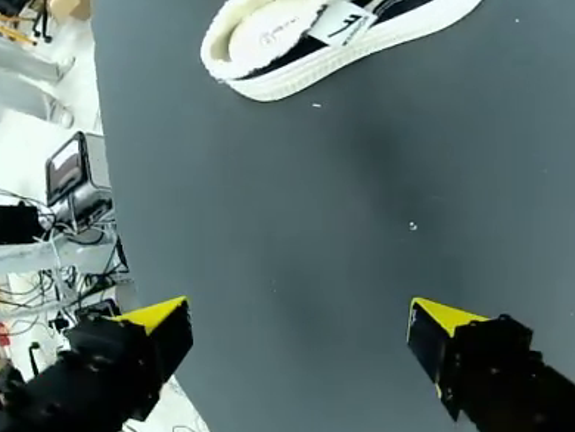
- Which object lies further away from the lens, the spot at (532, 81) or the spot at (127, 252)?
- the spot at (127, 252)
- Which object lies further away from the lens, the spot at (75, 118) or the spot at (370, 137)?
- the spot at (75, 118)
- Which object lies further away from the lens, the spot at (336, 137) or the spot at (46, 310)?
- the spot at (46, 310)
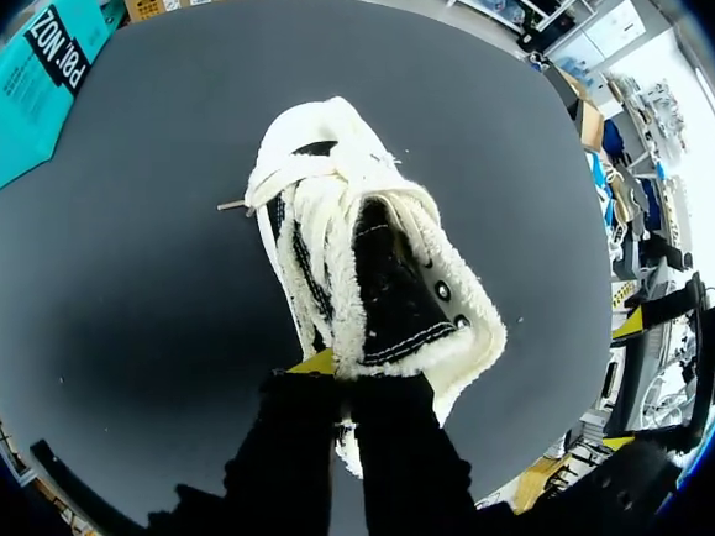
- Which object lies further away from the lens, the spot at (163, 330) or the spot at (221, 48)?
- the spot at (221, 48)
- Which object lies further away from the lens, the spot at (319, 53) or the spot at (236, 261)?
- the spot at (319, 53)
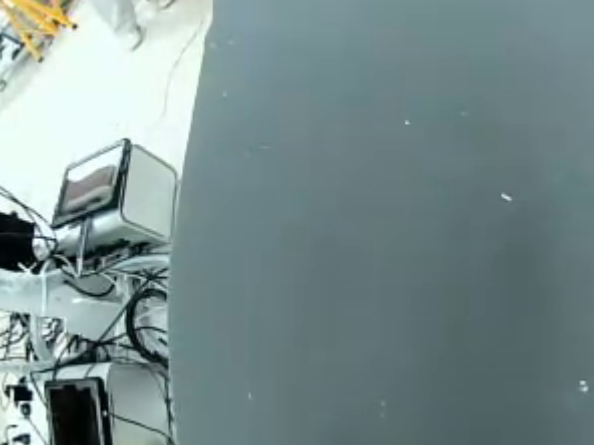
- Which object lies further away from the lens, the spot at (550, 155) or the spot at (163, 241)?
- the spot at (163, 241)
- Which object lies further away from the lens, the spot at (394, 369) or the spot at (332, 209)?
- the spot at (332, 209)
